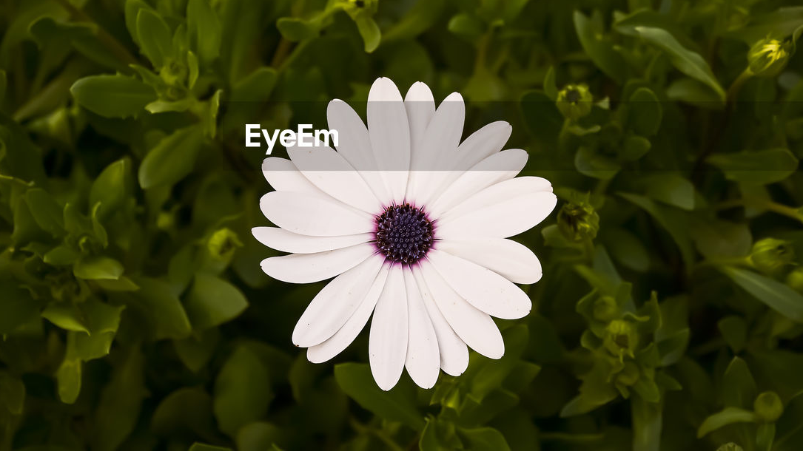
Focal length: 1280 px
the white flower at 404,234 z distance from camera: 25.5 centimetres
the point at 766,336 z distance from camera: 30.5 centimetres
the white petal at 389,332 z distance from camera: 24.4 centimetres
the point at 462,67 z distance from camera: 34.4 centimetres
